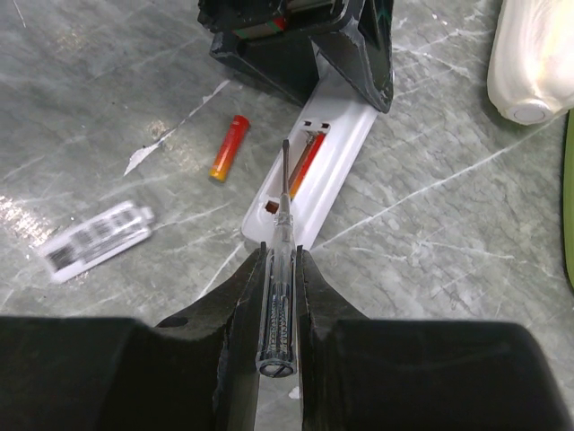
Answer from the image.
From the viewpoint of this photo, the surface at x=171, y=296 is 20.9cm away.
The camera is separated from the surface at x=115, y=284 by 20.1cm.
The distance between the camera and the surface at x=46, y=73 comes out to 19.8cm.
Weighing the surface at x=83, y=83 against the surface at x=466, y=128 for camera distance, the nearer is the surface at x=83, y=83.
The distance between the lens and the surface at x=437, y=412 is 2.9cm.
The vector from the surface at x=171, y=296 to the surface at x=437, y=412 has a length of 20.2cm.
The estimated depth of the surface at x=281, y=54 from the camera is 20.4cm.
